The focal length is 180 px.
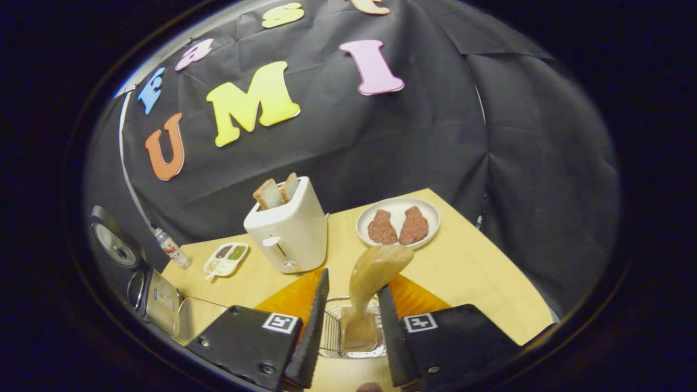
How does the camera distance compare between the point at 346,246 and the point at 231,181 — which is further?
the point at 231,181

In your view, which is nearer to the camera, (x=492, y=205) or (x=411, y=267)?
(x=411, y=267)

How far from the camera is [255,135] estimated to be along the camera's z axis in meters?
0.543

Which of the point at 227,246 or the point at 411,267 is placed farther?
the point at 227,246

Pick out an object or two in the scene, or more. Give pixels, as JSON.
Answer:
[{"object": "wooden spoon", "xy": [370, 280]}, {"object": "chopstick holder", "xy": [332, 330]}]

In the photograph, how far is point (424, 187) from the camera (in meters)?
0.665

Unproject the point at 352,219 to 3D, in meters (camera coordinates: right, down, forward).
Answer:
(0.010, 0.073, 0.492)

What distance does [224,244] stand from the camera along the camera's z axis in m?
0.498

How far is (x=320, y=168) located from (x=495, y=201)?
2.697 ft

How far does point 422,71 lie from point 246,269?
964mm

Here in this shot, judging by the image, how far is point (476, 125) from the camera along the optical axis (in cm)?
58.2

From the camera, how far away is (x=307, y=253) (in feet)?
1.085

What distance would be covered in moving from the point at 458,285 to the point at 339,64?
786 mm

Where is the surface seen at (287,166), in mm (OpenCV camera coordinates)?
(-208, -117, 587)

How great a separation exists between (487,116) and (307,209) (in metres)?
0.841

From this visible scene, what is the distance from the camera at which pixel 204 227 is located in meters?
0.614

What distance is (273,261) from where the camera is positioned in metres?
0.329

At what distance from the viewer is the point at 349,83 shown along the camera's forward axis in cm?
51.2
